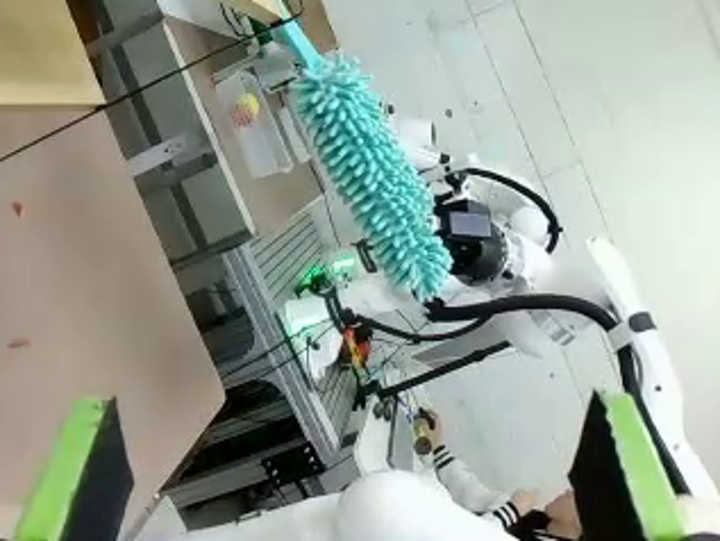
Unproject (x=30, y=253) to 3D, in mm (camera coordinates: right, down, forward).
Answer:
(-334, -12, 791)

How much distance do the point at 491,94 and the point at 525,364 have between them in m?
1.192

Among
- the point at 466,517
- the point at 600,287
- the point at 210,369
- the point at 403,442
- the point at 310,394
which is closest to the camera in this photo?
the point at 466,517

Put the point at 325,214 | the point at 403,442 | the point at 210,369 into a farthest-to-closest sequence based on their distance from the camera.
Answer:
1. the point at 325,214
2. the point at 403,442
3. the point at 210,369

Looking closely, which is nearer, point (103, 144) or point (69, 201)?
point (69, 201)

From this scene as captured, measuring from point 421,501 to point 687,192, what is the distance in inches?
115.04

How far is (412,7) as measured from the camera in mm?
3378

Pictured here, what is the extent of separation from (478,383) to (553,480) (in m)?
0.611

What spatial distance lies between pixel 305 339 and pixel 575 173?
1.835 meters

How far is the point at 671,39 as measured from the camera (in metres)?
3.313

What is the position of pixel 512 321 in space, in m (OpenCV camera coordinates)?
(0.197, 0.068, 1.053)

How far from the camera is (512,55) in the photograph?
3383 millimetres

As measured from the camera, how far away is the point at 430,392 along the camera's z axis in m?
3.647

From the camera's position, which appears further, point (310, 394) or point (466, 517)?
point (310, 394)

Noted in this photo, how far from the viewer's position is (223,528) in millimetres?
1003

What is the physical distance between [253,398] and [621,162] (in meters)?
1.908

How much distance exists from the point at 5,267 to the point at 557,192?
299.4cm

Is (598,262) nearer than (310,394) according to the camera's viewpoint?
Yes

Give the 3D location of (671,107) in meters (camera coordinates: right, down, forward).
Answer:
(1.363, -0.678, 3.364)

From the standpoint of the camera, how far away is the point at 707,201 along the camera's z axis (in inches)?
134.52

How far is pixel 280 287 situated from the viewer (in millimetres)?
2181

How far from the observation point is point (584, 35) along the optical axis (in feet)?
10.974

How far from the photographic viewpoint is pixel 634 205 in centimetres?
345.0
